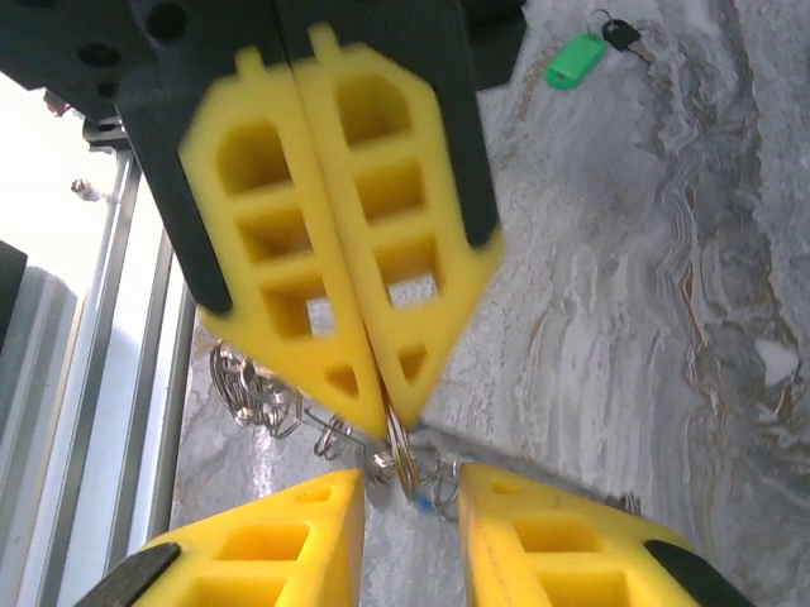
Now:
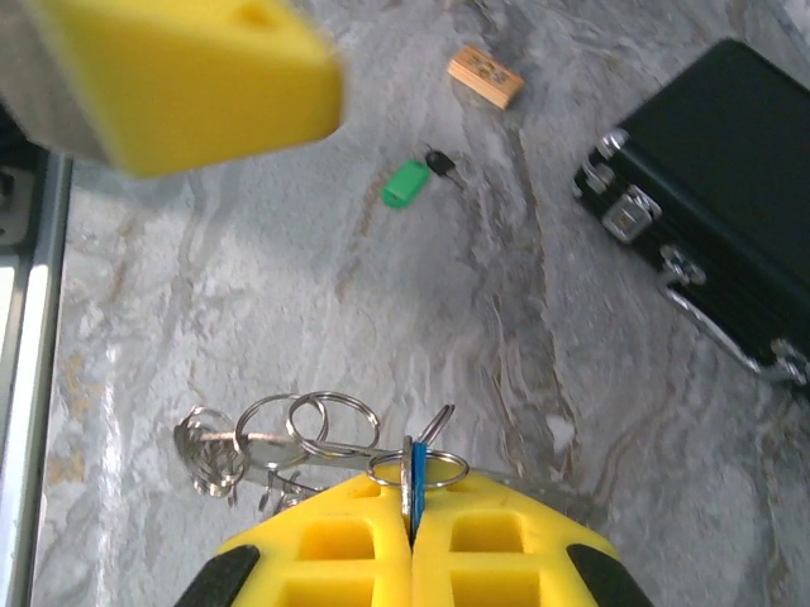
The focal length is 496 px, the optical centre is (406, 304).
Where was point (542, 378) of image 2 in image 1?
[751, 292]
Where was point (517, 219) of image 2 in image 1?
[723, 97]
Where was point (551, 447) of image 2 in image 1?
[761, 378]
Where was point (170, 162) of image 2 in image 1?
moved
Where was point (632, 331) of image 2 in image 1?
out of view
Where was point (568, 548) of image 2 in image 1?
on the gripper
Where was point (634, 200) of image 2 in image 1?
out of view
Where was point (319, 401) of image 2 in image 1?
hidden
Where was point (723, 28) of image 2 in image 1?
out of view
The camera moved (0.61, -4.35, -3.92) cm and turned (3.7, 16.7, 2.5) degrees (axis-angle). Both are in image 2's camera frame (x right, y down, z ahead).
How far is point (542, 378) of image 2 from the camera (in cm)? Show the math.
In image 1: (751, 292)
Lens distortion: small
With the camera's turn undone = (751, 292) rotated by (-3.7, -16.7, -2.5) degrees = (568, 314)
Disparity in y = 314 - 378 = -64 px
Pixels from centre = 314 - 304 = 10 px
Depth = (focal length × move down - pixels from centre × move ahead) / disparity = (496 × (-4.35) - 10 × (-3.92)) / (-64) = (-2157.6 - (-39.2)) / (-64) = -2118.4 / (-64) = 33.1 cm
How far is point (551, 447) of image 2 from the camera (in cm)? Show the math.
In image 1: (761, 378)
Lens distortion: small
With the camera's turn undone = (761, 378) rotated by (-3.7, -16.7, -2.5) degrees = (581, 388)
Disparity in y = 388 - 447 = -59 px
Pixels from centre = 388 - 304 = 84 px
Depth = (focal length × move down - pixels from centre × move ahead) / disparity = (496 × (-4.35) - 84 × (-3.92)) / (-59) = (-2157.6 - (-329.28)) / (-59) = -1828.32 / (-59) = 31.0 cm
